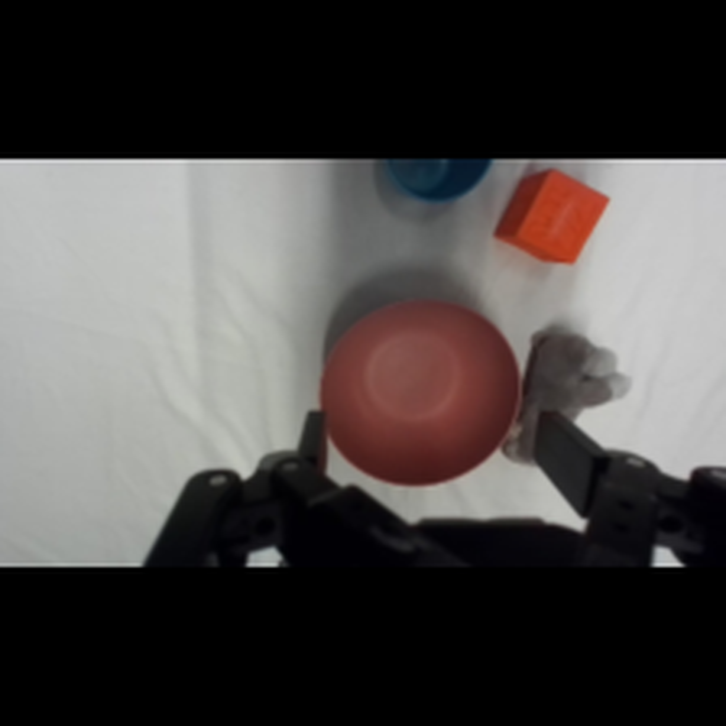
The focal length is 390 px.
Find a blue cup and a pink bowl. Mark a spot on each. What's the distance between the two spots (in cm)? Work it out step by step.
Blue cup: at (432, 176), depth ≈ 34.6 cm
Pink bowl: at (419, 390), depth ≈ 40.3 cm
Gap in the image plane ≈ 19.3 cm
Depth gap = 40.3 − 34.6 = 5.7 cm
Straight-line distance = √(gap in the image plane² + depth gap²) = √(19.3² + 5.7²) = 20.1 cm
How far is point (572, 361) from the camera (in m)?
0.355
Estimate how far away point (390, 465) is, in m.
0.377
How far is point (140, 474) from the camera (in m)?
0.434
